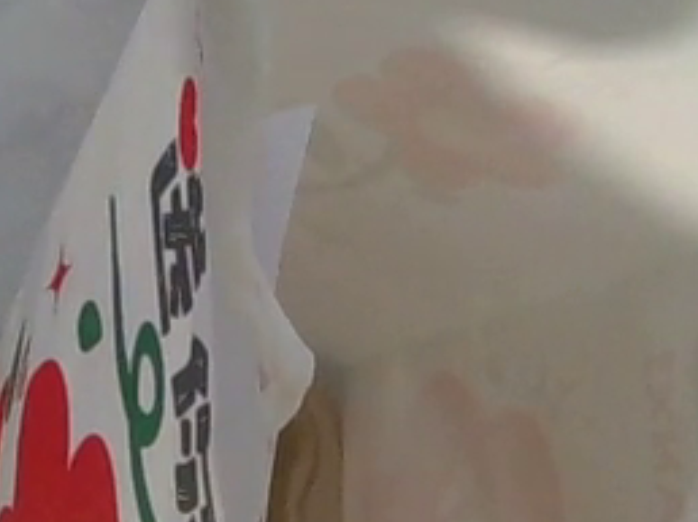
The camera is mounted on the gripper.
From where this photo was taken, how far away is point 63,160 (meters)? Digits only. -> 0.495
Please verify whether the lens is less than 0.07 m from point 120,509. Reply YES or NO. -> NO.
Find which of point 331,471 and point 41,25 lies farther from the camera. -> point 41,25
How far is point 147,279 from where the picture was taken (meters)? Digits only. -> 0.131
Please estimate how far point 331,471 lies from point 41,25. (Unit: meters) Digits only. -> 0.326
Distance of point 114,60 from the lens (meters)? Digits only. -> 0.548
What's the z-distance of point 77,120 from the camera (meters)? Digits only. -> 0.513
